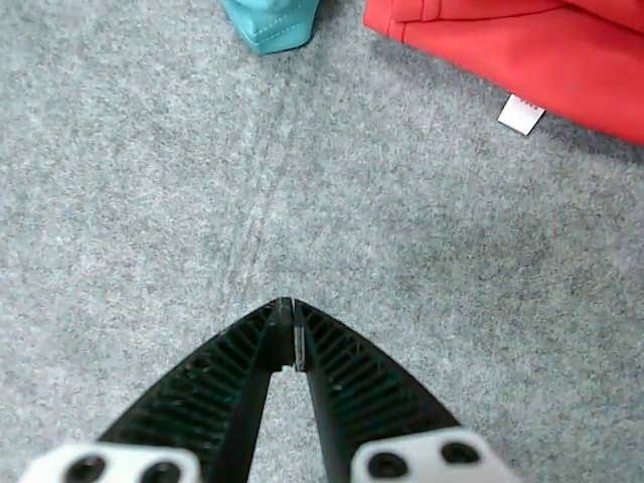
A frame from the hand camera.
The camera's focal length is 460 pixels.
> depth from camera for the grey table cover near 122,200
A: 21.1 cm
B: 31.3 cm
A
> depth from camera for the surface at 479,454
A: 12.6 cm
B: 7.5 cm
B
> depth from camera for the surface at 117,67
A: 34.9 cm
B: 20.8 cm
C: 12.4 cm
B
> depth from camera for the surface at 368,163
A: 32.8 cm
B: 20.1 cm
B
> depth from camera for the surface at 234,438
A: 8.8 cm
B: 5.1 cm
A
